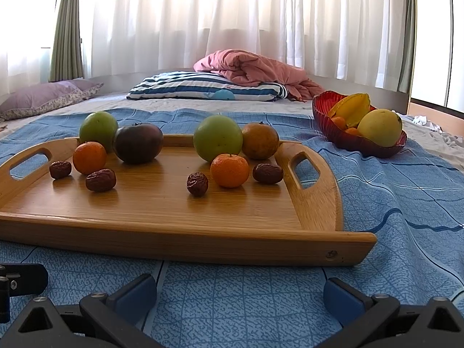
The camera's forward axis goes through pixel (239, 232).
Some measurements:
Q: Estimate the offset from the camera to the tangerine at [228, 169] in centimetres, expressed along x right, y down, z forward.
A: (-1.1, -4.2, 24.8)
